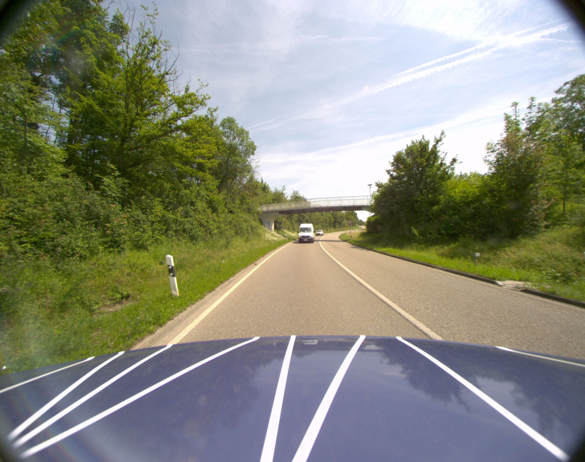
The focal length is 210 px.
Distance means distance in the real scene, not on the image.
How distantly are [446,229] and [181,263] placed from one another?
16.4 metres

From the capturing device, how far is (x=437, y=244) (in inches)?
555

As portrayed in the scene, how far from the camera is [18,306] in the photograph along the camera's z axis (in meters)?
3.51

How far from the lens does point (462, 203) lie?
13.7 meters

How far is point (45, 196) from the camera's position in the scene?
552cm

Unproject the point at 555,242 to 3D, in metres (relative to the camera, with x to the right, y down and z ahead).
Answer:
(10.17, 0.37, 7.99)

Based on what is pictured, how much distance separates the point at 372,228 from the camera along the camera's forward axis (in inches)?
1342

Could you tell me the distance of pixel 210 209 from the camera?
16314mm

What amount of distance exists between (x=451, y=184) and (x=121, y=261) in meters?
19.1

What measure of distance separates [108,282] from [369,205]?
28.8 metres

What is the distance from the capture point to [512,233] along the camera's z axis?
10.3 metres

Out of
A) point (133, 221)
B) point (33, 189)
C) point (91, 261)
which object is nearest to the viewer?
point (33, 189)

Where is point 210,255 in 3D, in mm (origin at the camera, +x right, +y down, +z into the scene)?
(-4191, 1147, 10379)

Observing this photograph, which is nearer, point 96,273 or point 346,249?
point 96,273

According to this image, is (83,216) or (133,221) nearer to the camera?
(83,216)

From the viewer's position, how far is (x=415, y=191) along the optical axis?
17052 millimetres

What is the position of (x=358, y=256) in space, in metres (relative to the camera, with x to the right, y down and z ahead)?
(3.98, 1.42, 12.54)

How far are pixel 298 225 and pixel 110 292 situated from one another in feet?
189

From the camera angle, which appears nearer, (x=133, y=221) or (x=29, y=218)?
(x=29, y=218)

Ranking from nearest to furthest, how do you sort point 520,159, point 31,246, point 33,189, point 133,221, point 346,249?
point 31,246
point 33,189
point 133,221
point 520,159
point 346,249

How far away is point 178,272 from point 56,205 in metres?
3.72

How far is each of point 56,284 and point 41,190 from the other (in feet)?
9.05

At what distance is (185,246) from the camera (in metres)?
10.6
